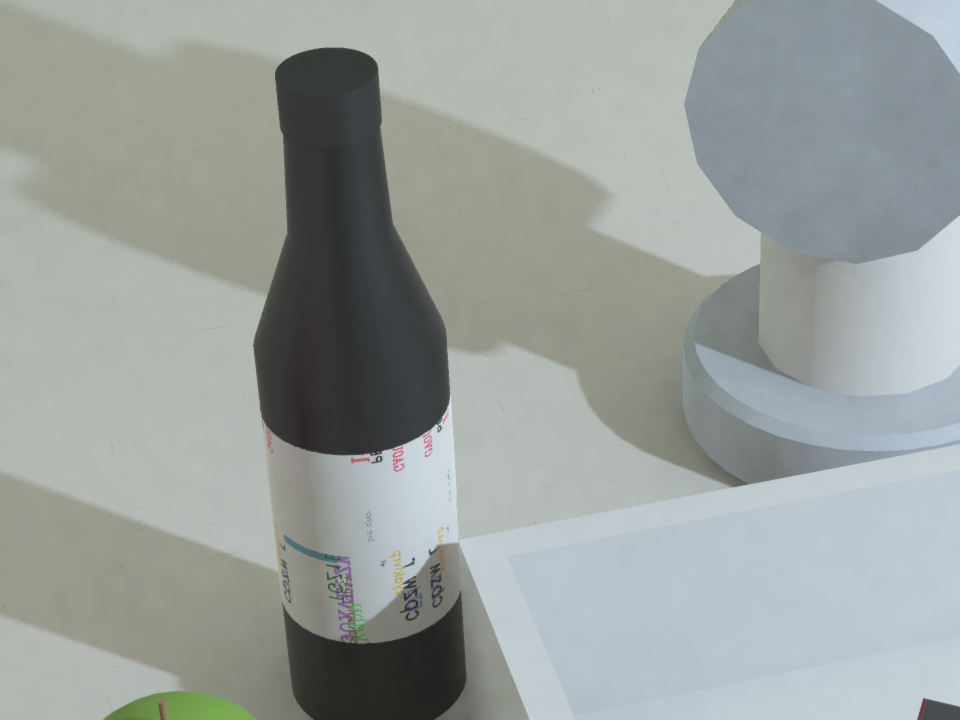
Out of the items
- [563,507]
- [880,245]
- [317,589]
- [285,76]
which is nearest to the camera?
[285,76]

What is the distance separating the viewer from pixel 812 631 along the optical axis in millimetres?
850

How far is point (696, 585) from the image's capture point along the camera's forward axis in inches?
32.52

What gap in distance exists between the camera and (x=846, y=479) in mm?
825

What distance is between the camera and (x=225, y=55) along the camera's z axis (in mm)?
1255

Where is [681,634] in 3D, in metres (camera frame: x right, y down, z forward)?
(0.066, 0.090, 0.836)

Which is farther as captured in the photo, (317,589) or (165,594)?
(165,594)

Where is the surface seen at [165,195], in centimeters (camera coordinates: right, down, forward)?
(-14.1, -7.4, 114.4)

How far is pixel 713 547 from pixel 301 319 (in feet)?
0.514

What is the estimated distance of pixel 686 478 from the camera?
3.128 ft

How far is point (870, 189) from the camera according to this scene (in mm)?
862

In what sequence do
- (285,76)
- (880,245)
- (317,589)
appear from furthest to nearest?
(880,245) > (317,589) > (285,76)

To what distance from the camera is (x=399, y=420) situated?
30.62 inches

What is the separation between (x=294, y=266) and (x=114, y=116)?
1.535 ft

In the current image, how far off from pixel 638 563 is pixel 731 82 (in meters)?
0.169

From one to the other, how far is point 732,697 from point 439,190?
14.16 inches

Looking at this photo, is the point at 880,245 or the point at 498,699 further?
the point at 880,245

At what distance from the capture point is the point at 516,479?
958 millimetres

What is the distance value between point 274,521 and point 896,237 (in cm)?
23.3

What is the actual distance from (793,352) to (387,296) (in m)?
0.225

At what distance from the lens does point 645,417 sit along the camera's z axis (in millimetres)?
987

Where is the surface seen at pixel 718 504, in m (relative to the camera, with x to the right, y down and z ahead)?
(0.076, 0.046, 0.817)

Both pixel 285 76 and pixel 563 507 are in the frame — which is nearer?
pixel 285 76
